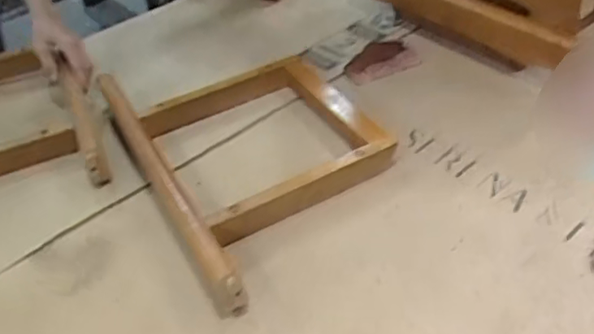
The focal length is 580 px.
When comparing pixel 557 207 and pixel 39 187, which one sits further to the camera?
pixel 39 187

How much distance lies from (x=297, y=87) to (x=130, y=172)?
0.311 m

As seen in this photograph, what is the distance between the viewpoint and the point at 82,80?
1.016 meters

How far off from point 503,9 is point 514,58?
12.1 cm

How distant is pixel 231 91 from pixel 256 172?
14.6 cm

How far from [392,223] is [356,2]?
62.3 centimetres

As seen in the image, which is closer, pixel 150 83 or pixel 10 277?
pixel 10 277

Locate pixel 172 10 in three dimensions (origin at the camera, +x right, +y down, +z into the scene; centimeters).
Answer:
(-24.7, -31.2, 116.2)

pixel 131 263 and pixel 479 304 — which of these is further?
pixel 131 263

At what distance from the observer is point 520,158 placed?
2.685 feet

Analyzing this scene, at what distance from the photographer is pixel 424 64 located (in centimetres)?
97.8

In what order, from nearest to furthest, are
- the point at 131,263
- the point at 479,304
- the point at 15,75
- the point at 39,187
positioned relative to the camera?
the point at 479,304 → the point at 131,263 → the point at 39,187 → the point at 15,75

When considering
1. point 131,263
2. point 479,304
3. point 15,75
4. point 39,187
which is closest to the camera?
point 479,304

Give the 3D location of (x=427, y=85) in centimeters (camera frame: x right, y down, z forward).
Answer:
(20.9, -13.0, 93.0)

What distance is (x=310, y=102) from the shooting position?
38.21 inches

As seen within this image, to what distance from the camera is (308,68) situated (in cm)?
100.0

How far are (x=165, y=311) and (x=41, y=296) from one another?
15.0 centimetres

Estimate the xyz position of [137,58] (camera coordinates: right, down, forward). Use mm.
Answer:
(-295, -200, 1082)

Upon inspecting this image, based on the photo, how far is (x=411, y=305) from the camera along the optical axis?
66.9cm

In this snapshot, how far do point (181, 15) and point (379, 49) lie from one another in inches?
16.62

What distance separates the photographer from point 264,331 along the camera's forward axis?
65.6cm

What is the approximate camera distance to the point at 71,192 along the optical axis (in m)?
0.847

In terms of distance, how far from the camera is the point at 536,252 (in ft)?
2.325
